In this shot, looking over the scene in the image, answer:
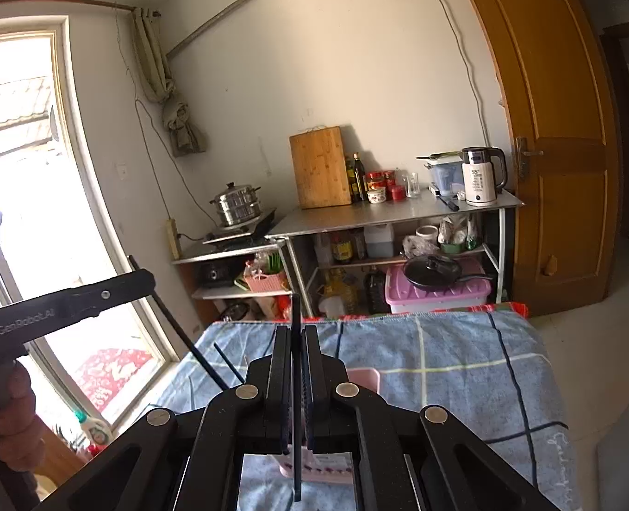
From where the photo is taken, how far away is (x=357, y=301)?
1.785 meters

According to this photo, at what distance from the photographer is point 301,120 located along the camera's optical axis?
1.530m

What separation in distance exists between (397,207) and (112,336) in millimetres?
2722

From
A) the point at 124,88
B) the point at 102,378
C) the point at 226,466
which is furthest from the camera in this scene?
the point at 102,378

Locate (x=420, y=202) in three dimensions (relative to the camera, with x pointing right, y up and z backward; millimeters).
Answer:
(513, 254, -1303)

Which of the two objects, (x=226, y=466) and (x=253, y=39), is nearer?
(x=226, y=466)

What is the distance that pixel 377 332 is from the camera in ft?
1.879

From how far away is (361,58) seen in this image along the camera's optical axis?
4.228ft

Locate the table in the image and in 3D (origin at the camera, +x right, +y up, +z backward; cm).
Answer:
[457, 369], at (25.3, -19.5, -42.6)

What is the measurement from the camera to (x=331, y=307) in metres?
1.651

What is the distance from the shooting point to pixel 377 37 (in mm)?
1207

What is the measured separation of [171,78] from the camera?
140.5cm

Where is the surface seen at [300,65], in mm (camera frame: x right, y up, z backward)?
(-59, 1098, -1383)

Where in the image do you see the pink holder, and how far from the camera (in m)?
(317, 468), 0.293 m

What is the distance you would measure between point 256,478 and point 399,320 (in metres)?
0.423

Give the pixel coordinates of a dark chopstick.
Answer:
[296, 396]

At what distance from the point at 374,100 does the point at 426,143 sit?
371 mm

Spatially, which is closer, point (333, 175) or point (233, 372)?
point (233, 372)

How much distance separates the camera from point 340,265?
1.659m

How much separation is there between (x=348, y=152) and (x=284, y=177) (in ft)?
1.391
